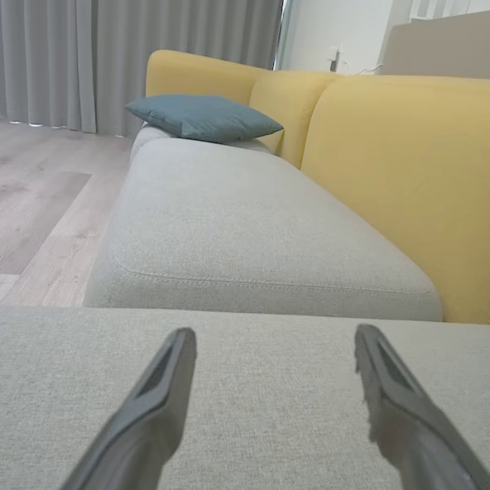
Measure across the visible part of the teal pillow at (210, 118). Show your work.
Actual span: about 65.7 cm
Edges: (125, 108), (282, 127)
Span in pixels = sqrt((282 - 125)^2 + (127 - 108)^2) = 158 px
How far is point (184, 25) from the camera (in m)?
3.043
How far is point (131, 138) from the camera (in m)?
3.321
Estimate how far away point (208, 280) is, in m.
0.555
